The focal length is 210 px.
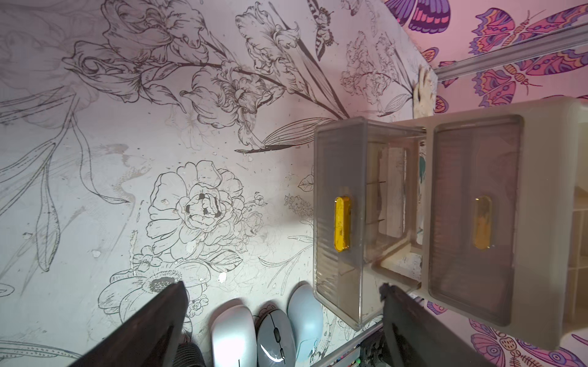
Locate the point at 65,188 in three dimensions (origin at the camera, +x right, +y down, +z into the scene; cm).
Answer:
(-17.9, 0.7, 16.8)

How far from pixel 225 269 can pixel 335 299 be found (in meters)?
0.135

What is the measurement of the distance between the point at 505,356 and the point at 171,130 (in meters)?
0.928

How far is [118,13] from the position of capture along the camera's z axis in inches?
7.23

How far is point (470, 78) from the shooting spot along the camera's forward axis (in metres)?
0.686

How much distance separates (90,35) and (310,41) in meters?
0.275

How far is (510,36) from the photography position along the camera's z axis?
0.569 m

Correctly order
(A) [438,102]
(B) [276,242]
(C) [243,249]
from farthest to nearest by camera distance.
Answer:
(A) [438,102], (B) [276,242], (C) [243,249]

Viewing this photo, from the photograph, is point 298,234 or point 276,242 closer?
point 276,242

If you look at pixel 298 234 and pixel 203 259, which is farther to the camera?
pixel 298 234

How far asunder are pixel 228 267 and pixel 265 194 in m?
0.100

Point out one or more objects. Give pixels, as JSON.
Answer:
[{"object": "clear drawer", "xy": [339, 219]}]

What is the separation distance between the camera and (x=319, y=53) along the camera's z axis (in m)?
0.345

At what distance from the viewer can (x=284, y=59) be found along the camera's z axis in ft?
0.985

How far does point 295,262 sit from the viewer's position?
0.333m

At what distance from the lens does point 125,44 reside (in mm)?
188

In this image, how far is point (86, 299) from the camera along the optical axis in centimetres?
17.9

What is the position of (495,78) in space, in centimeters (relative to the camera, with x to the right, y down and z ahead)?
(65.4, -29.4, 63.7)
